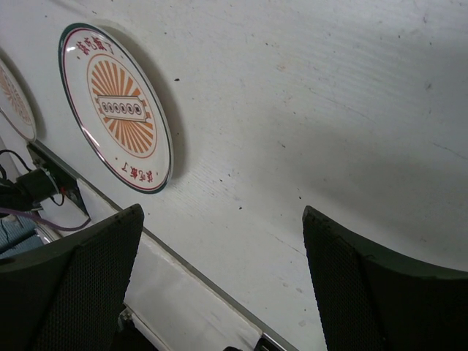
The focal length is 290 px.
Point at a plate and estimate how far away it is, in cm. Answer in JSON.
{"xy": [114, 102], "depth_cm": 30.3}
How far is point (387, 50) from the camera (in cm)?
13.5
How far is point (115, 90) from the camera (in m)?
0.29
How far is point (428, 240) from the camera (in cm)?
16.9
